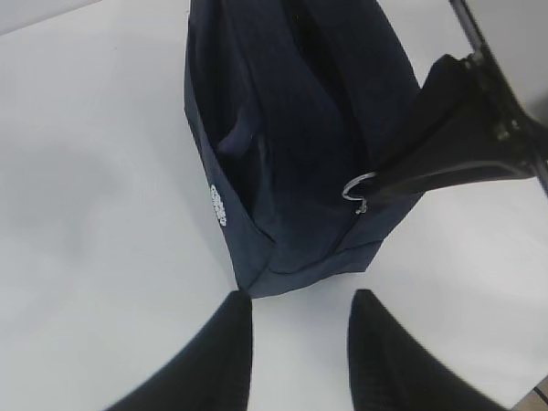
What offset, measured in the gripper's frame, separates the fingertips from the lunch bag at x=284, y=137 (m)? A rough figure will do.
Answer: left: 0.01, up: 0.02, forward: 0.14
